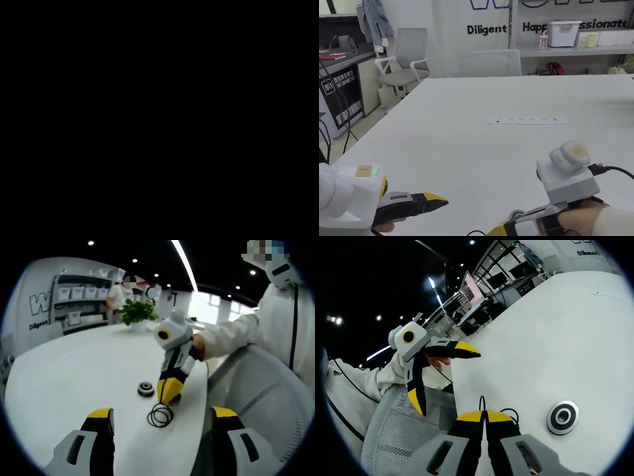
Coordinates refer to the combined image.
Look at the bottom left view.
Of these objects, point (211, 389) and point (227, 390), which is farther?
point (211, 389)

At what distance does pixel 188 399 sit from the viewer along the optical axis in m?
0.260

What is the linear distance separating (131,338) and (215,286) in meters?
4.632

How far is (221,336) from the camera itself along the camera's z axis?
252 mm

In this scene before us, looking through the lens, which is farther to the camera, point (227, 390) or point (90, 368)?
point (90, 368)

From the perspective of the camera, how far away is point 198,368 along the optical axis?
429mm

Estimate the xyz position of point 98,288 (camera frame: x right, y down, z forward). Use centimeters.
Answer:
(-131.6, -154.1, 153.6)

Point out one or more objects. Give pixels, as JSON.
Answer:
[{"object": "rubber rings", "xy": [160, 416]}]

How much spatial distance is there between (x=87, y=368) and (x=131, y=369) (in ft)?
0.551

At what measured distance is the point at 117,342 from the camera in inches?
23.76

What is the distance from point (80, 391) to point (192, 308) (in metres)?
5.347

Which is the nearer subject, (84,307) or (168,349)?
(168,349)

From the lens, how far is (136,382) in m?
0.299

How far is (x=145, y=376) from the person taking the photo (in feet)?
1.085

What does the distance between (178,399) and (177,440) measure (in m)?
0.101

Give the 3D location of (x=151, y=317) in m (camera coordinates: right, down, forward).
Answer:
(-0.072, -0.367, 0.833)

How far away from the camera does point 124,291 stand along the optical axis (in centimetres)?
130.4

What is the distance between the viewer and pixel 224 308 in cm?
392.8
